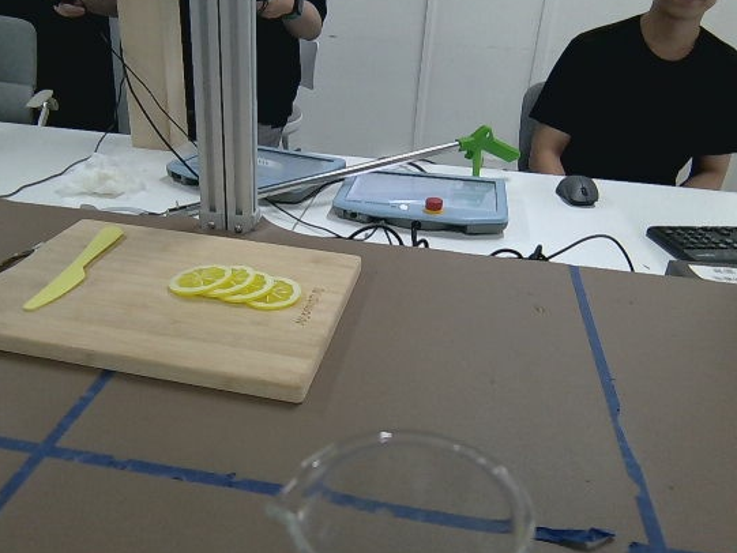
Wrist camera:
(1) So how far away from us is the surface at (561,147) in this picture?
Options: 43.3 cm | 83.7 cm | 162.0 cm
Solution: 162.0 cm
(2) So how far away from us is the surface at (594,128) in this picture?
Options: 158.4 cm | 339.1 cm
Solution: 158.4 cm
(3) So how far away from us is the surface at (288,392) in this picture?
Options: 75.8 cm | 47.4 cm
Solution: 47.4 cm
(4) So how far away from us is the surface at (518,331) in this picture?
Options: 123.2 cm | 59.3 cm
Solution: 59.3 cm
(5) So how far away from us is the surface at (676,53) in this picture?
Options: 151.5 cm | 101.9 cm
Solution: 151.5 cm
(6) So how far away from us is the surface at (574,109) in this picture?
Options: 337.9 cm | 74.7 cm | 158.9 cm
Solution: 158.9 cm
